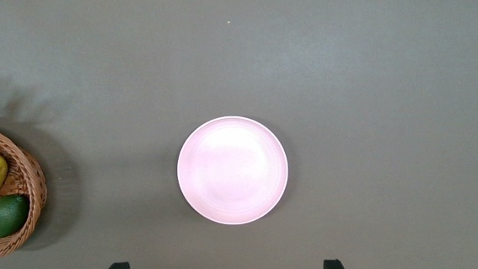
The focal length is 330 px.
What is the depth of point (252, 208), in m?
0.597
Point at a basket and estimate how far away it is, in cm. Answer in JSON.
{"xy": [24, 180], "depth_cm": 58.8}
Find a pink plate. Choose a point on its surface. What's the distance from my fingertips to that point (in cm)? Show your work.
Where the fingertips would meet: pixel (227, 266), depth ≈ 16.4 cm
Pink plate: pixel (233, 165), depth ≈ 59.2 cm
Forward = object depth - fingertip depth = 59.2 - 16.4 = 42.8 cm
Right of the fingertips ≈ -1.8 cm
Down from the fingertips ≈ -2.8 cm
Straight-line distance = √(forward² + right² + down²) = √(42.8² + (-1.8)² + (-2.8)²) = 42.9 cm
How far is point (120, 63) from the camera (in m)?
0.577
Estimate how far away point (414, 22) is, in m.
0.561
